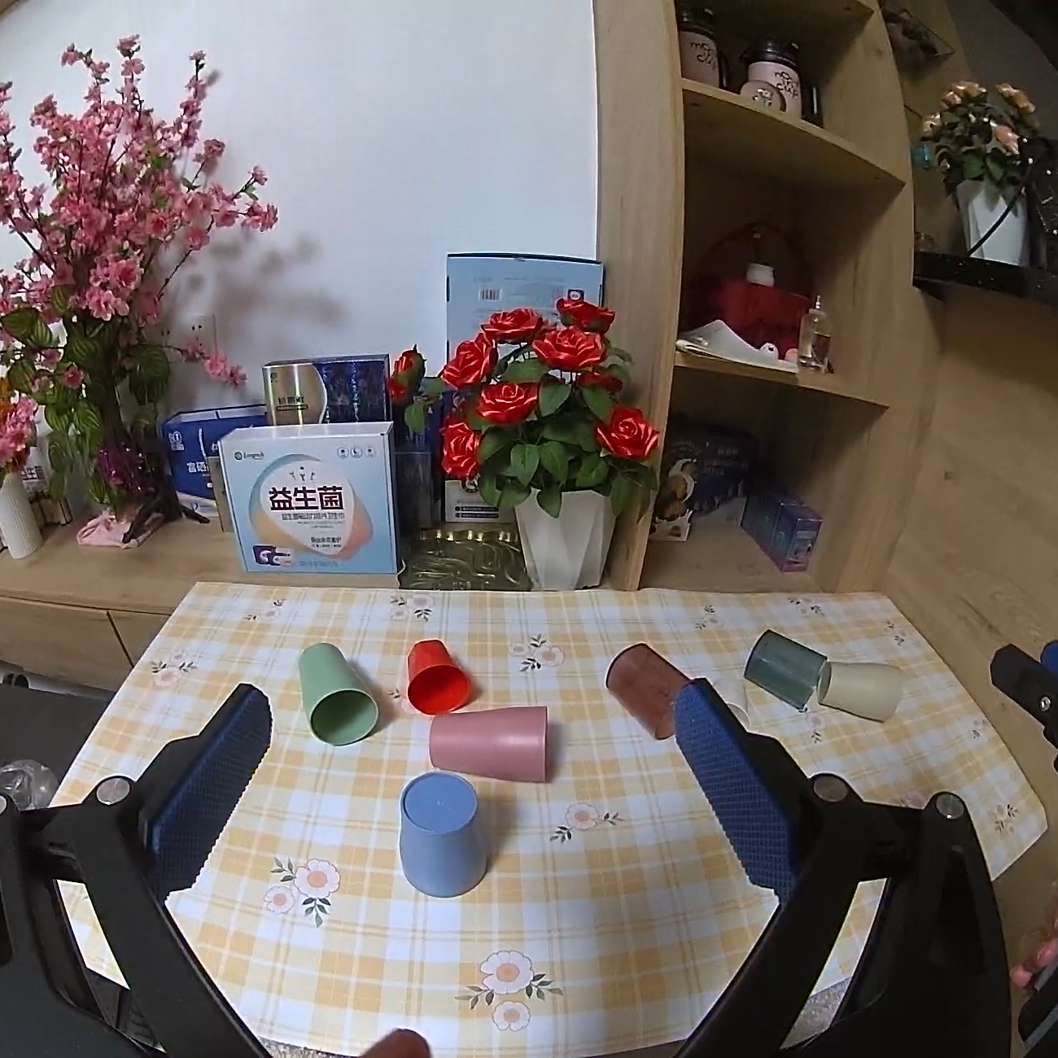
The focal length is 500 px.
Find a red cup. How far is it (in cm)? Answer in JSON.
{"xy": [439, 684], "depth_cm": 53.2}
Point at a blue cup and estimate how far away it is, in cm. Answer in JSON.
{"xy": [443, 850], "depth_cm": 29.6}
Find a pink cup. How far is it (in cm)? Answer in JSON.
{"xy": [497, 744], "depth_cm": 41.0}
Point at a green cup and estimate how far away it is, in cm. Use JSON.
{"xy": [339, 714], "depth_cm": 49.4}
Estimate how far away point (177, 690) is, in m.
0.509
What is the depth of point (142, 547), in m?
0.873
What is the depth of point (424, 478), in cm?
87.7
